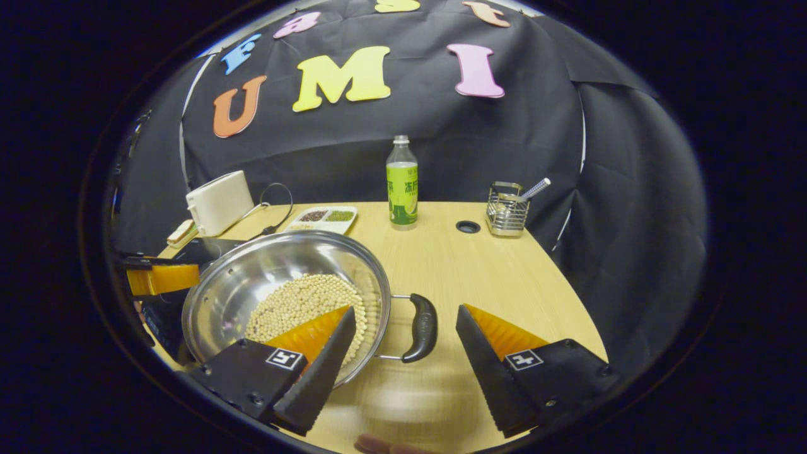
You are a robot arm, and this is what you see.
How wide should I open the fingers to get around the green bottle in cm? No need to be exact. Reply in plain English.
Approximately 6 centimetres.
